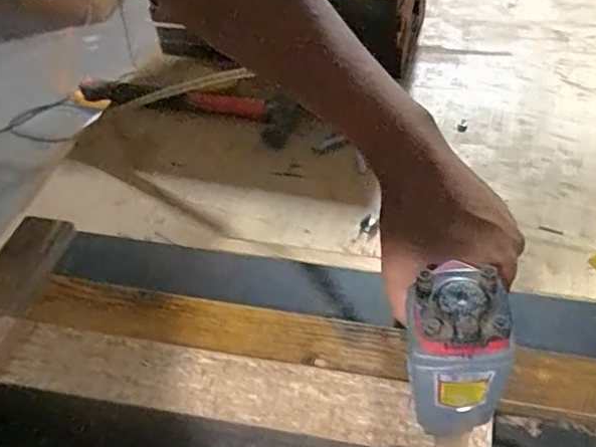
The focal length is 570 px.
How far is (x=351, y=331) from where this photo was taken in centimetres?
42.9

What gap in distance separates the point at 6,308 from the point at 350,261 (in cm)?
27.6

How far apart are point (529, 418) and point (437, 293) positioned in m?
0.180

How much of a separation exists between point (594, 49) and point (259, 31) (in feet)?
1.898

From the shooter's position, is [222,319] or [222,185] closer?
[222,319]

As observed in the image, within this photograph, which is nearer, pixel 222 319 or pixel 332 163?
pixel 222 319

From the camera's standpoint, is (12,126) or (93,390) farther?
(12,126)

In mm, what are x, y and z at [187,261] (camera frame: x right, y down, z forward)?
(-94, 34, 510)

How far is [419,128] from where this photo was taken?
11.92 inches

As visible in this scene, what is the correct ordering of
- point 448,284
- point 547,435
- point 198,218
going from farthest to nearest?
point 198,218 > point 547,435 > point 448,284

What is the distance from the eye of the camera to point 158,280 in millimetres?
489

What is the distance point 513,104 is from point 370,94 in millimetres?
406

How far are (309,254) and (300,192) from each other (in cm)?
9.7

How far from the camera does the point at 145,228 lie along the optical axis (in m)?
0.562

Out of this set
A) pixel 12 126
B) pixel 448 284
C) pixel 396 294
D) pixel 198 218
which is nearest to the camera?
pixel 448 284

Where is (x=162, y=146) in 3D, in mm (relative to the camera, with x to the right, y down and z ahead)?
(-144, -82, 645)

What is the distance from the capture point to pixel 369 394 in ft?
1.270

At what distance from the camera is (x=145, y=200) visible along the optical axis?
1.962ft

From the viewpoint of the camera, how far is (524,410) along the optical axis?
37.8cm

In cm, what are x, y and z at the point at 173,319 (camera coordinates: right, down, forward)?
(-9.4, 7.5, 45.3)

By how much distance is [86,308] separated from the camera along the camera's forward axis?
0.469 m

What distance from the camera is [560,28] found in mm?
752

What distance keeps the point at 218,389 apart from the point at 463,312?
210 mm
